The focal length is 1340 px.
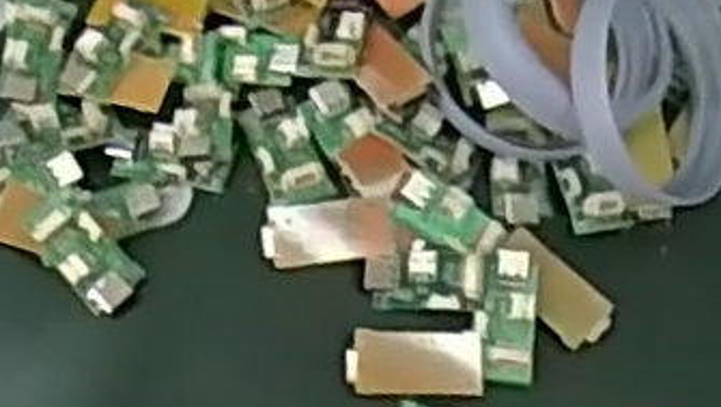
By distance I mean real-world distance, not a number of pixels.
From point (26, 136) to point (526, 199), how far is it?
0.424ft

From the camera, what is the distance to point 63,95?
0.35m

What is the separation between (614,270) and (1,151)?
0.521 ft

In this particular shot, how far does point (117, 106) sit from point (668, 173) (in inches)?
5.64

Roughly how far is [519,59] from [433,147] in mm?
33

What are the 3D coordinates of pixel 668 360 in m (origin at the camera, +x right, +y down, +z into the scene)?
(0.075, 0.039, 0.337)

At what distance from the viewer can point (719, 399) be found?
334 mm

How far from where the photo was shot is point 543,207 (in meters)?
0.35

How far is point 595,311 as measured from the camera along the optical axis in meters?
0.34

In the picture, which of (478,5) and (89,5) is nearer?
(478,5)

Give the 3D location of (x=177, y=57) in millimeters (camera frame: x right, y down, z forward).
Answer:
(-48, -38, 350)

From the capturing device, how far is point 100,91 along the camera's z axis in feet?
1.14

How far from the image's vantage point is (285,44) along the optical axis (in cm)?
35.4

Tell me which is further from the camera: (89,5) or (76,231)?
(89,5)

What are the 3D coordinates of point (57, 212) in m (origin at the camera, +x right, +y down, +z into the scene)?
(-0.075, 0.002, 0.325)

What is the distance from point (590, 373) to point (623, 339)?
0.49 inches

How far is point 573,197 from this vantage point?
1.138 feet

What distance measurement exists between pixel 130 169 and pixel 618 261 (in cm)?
12.7

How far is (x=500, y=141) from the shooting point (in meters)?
0.35

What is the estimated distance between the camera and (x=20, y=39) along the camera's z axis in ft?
1.15
